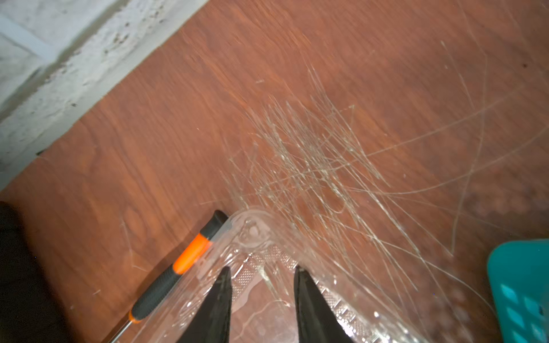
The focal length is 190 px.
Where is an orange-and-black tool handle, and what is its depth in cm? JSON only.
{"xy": [151, 298], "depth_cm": 14.5}
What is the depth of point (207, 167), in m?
0.16
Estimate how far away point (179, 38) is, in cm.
18.2
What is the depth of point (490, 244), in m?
0.12
